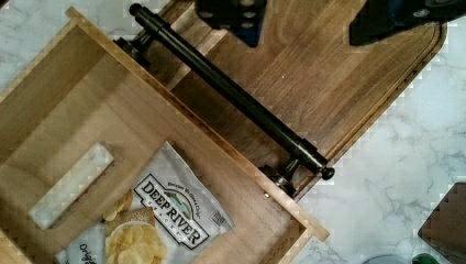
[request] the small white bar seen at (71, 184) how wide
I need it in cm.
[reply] roughly 3.0 centimetres
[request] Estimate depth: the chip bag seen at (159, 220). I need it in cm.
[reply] Estimated at 38.8 centimetres.
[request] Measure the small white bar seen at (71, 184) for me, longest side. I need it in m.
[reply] Roughly 0.116 metres.
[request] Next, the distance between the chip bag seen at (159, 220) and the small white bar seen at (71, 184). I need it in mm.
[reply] I'd say 115 millimetres.
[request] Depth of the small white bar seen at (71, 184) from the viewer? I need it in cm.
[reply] 40.3 centimetres, roughly.
